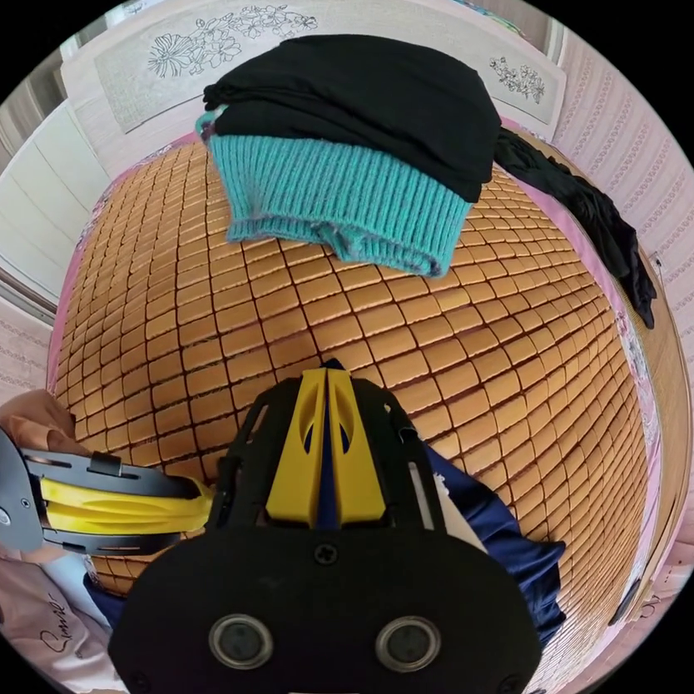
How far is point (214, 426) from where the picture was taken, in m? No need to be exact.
It's roughly 0.17m from the lens.
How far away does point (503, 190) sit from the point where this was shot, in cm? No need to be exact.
It's 33cm away.
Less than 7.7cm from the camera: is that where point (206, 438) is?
no
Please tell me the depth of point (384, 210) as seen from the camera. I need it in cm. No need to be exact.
Looks like 17cm.
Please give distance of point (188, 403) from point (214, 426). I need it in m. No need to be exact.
Straight line: 0.03m.
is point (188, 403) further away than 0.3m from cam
no
